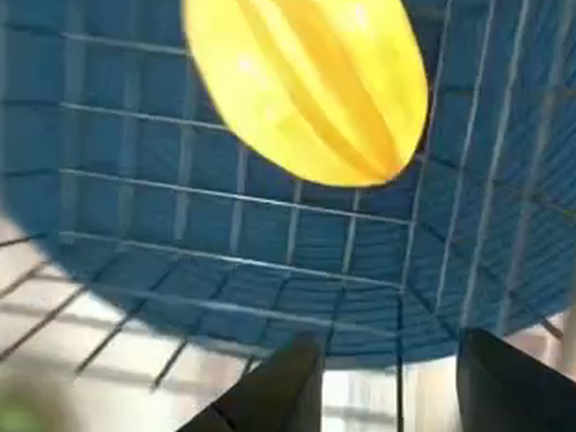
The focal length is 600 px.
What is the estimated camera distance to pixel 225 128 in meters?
0.268

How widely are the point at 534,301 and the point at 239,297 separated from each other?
13.4 centimetres

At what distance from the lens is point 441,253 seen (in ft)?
0.860

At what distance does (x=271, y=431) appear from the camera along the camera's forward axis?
0.067m

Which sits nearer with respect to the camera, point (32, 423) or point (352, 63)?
point (352, 63)

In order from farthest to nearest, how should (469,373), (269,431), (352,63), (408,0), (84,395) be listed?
(84,395) → (408,0) → (352,63) → (469,373) → (269,431)

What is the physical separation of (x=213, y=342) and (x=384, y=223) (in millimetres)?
100

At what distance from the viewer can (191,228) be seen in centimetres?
27.9

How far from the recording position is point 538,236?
0.254 meters

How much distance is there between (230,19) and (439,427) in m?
0.204

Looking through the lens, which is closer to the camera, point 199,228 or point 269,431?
point 269,431

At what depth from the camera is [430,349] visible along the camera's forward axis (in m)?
0.271

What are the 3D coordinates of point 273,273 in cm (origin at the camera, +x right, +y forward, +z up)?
(-0.6, 27.7, -2.7)

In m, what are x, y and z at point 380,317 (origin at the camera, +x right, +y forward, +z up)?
(0.043, 0.272, -0.047)

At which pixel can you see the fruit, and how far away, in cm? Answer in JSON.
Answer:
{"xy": [310, 41], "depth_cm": 19.4}

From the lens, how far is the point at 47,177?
0.940 feet

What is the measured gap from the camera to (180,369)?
0.296m

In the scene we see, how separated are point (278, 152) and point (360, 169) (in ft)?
0.093
